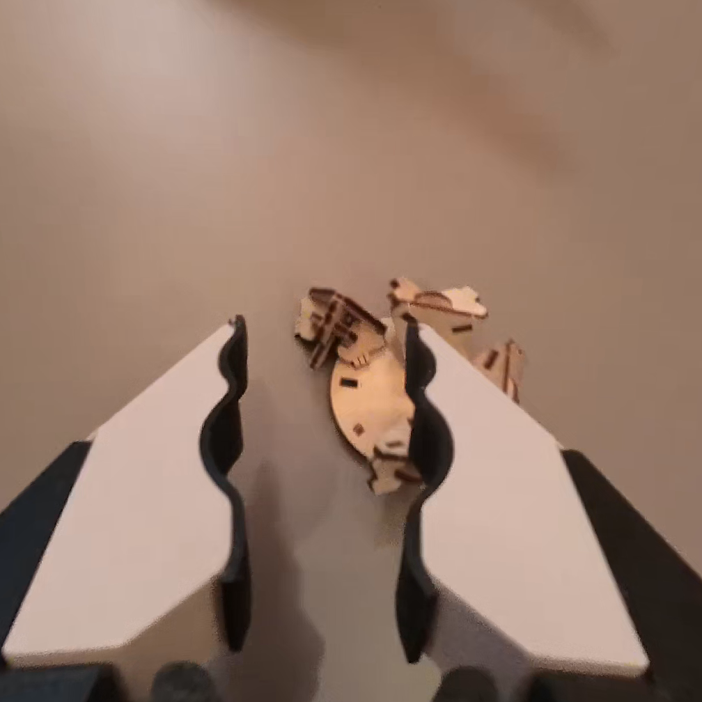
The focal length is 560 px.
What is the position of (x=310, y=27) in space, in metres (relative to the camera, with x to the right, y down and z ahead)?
(-0.016, -0.123, 0.221)

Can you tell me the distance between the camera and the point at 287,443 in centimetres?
18.8

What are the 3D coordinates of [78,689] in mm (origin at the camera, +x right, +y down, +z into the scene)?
(-29, 36, 56)

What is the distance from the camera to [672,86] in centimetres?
24.7

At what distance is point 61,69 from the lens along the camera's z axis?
19.9 centimetres

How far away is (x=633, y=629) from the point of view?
2.55 inches

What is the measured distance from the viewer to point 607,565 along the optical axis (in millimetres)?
73

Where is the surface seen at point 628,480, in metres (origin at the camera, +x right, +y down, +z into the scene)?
(0.101, 0.049, 0.209)

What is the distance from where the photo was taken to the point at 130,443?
9.0 cm

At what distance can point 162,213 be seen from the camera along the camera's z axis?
196mm

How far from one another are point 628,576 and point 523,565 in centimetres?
1.3

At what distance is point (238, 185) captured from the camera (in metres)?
0.203

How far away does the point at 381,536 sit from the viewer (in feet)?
0.617

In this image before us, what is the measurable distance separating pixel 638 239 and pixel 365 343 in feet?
0.398
